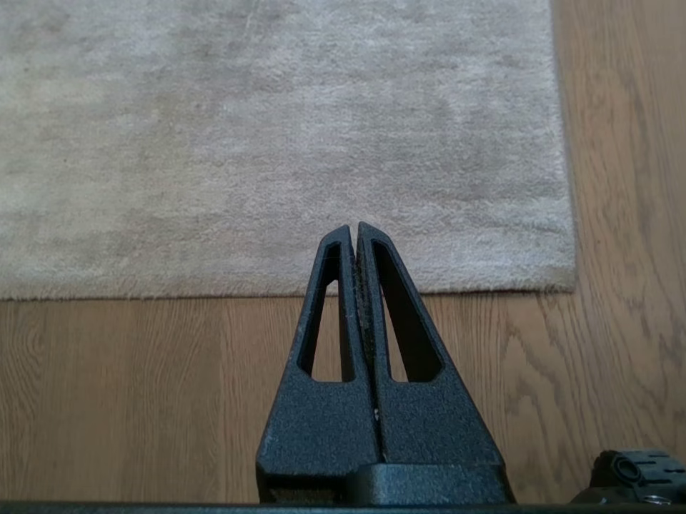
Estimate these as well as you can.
Estimate how far from the lens pixel (x=153, y=365) is.
Answer: around 0.627 metres
Tell me if pixel (x=97, y=68) is nearer to the camera than 0.4 metres.
Answer: no
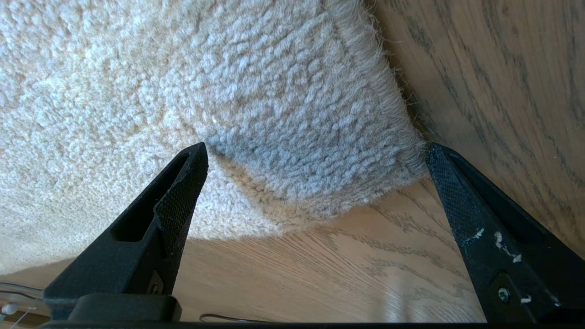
Estimate how far from the lens pixel (x=486, y=47) is.
Answer: around 0.097 metres
Tell me if pixel (x=395, y=218) is nearer to the camera than 0.3 metres.
Answer: yes
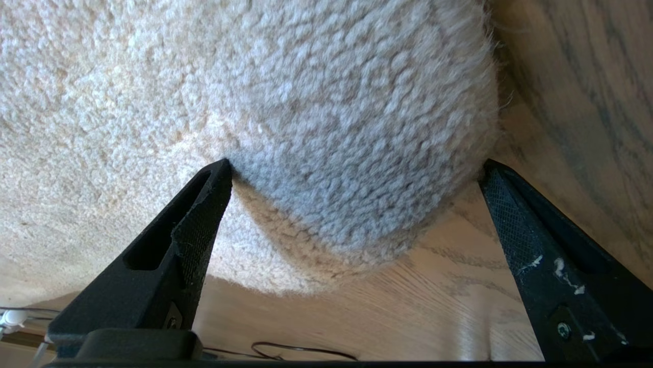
Estimate how far from the lens pixel (x=535, y=160) is.
Answer: around 0.136 metres
Tell me if pixel (x=503, y=309) is nearer to the camera than 0.44 metres.
Answer: yes
